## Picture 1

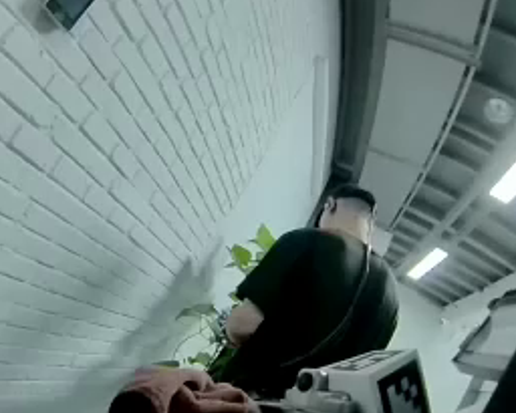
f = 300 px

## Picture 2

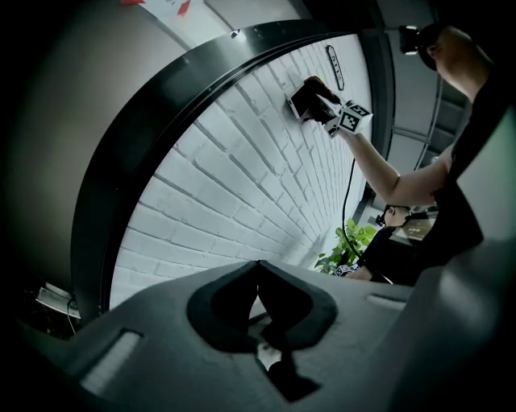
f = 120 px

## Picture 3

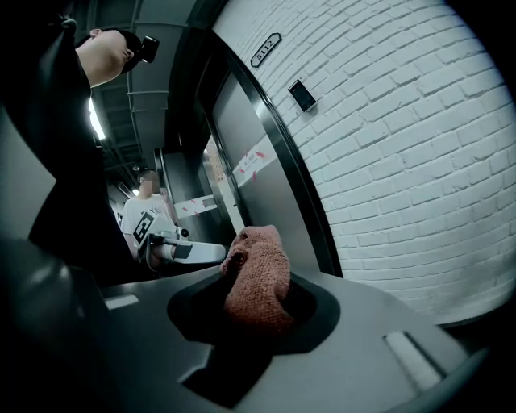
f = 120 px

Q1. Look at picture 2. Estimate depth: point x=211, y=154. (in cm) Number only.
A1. 24.3

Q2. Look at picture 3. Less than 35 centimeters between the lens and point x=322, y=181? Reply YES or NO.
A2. NO.

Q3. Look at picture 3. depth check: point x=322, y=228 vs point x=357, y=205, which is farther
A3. point x=322, y=228

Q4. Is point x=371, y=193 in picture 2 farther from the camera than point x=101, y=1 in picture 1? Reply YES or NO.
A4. YES.

